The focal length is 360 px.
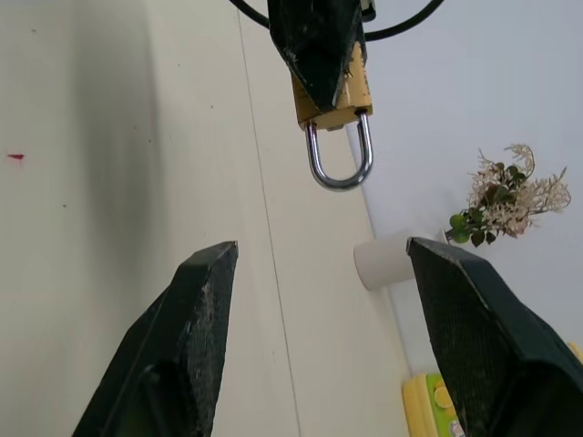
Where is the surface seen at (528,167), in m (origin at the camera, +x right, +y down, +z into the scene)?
(0.344, -0.071, 0.507)

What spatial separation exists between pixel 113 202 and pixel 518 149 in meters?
0.56

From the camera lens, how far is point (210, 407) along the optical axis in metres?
0.07

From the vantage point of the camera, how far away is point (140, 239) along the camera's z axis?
185 millimetres

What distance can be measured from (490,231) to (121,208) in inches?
21.05

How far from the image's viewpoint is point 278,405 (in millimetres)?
250

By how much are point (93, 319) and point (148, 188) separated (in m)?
0.08

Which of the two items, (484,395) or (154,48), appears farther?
(154,48)

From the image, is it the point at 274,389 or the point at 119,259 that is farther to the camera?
the point at 274,389

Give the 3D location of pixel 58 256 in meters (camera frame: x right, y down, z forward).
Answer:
(-0.091, 0.016, 0.142)

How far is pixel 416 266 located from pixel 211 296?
58mm

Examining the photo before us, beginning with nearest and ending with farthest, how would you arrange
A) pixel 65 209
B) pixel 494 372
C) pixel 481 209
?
pixel 494 372 → pixel 65 209 → pixel 481 209

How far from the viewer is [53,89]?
0.17 m

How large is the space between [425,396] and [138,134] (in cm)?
53.3

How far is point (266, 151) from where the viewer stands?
36.9cm

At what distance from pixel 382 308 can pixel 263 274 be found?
36.9cm

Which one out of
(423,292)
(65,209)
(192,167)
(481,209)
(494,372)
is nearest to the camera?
(494,372)

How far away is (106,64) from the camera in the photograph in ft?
0.67

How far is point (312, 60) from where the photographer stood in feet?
0.34

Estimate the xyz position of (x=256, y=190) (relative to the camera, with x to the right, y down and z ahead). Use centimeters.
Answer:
(-2.8, -2.4, 32.5)

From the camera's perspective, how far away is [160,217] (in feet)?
0.67

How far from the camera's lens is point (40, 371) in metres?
0.12
